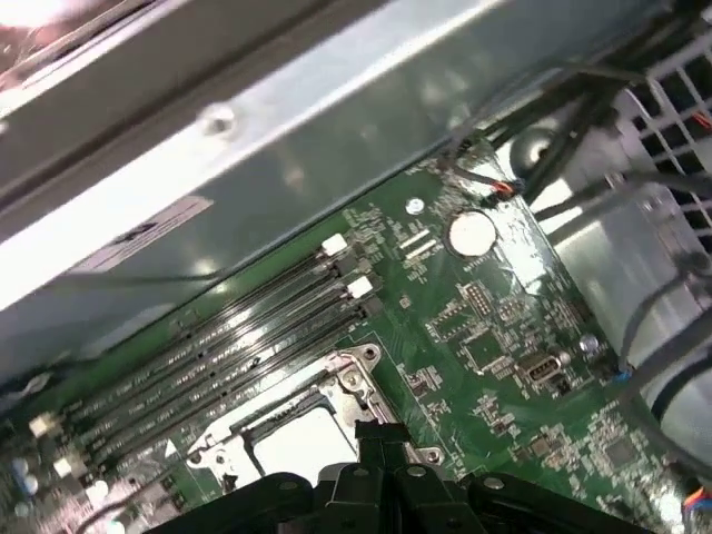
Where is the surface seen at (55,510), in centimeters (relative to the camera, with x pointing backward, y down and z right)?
(-20.7, 11.3, -14.3)

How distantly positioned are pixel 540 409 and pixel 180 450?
169mm

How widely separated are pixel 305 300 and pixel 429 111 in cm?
10.1

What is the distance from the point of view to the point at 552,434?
8.04 inches

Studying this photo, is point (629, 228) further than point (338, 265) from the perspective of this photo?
Yes

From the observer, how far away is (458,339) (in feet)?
0.668

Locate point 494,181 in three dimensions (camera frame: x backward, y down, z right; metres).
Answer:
(-0.182, -0.038, 0.057)

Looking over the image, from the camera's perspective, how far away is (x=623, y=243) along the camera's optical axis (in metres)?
0.216

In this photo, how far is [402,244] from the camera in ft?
0.666

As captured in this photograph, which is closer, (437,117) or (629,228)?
(437,117)

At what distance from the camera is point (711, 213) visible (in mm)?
193

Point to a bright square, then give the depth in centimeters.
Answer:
[298,444], 19.7 centimeters

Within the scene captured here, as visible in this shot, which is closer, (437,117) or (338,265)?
(437,117)

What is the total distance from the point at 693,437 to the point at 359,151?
22.2 centimetres

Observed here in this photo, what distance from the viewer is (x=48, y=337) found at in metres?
0.138

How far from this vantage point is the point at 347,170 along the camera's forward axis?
5.81 inches

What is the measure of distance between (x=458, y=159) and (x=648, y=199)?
0.098 m

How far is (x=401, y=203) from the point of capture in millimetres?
203
